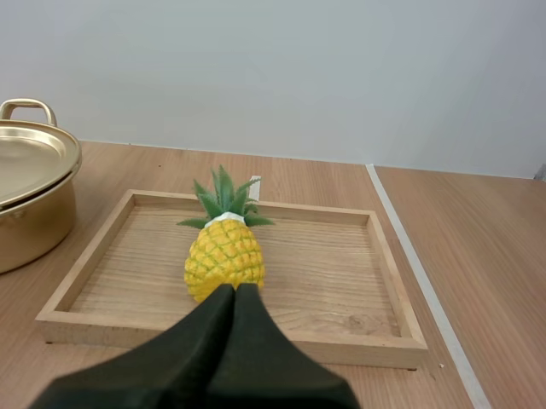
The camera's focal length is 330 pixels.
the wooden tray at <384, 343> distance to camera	220 mm
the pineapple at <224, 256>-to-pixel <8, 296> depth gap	34 mm
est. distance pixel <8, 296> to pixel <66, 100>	290 mm
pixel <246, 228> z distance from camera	250 mm
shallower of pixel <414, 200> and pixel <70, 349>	pixel <70, 349>
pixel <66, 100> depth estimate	435 mm
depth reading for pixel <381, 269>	293 mm
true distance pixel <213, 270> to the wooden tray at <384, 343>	124 mm
